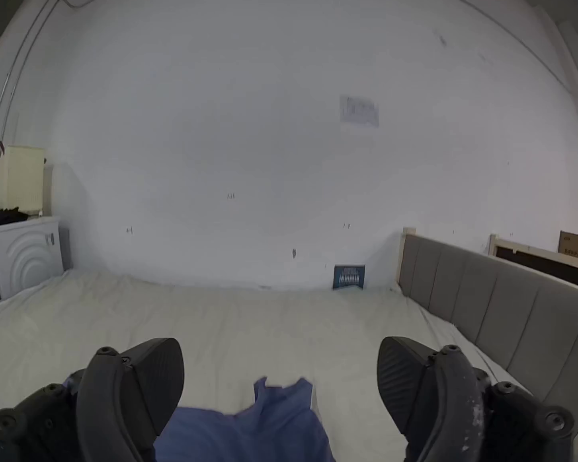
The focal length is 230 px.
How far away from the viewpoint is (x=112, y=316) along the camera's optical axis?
636 millimetres

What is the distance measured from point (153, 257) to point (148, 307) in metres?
0.473

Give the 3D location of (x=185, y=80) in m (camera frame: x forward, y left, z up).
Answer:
(1.046, 0.598, 0.891)

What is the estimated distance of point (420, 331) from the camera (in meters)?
0.647

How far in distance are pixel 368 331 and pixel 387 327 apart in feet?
0.270

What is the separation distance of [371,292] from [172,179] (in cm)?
121.9

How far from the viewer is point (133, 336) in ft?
1.814

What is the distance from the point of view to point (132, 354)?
0.065 meters

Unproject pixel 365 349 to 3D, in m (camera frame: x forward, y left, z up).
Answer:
(0.596, -0.233, -0.355)

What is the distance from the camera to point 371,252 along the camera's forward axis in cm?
120.1

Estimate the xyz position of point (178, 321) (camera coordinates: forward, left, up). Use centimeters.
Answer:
(70.7, 39.4, -32.2)

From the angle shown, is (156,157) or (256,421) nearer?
(256,421)

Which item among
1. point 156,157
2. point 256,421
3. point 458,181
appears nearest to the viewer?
point 256,421

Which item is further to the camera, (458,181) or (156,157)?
(458,181)

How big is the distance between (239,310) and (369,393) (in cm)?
58.6

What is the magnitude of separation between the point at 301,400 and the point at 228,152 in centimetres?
111.4

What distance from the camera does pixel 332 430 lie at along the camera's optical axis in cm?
32.6

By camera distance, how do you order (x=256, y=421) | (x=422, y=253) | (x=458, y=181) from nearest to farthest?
(x=256, y=421), (x=422, y=253), (x=458, y=181)

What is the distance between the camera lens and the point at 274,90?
3.549 feet

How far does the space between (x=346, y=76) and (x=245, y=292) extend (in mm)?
1300

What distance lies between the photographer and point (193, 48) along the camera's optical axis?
1014mm

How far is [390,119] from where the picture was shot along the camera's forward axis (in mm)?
1120

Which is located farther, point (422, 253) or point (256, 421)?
point (422, 253)
